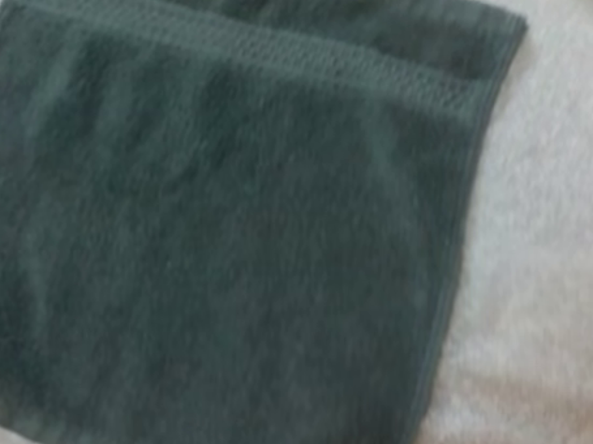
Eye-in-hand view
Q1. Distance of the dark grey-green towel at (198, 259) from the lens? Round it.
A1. About 0.41 meters

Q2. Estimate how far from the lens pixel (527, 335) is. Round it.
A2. About 0.37 meters

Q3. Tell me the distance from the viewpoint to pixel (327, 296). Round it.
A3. About 0.39 meters

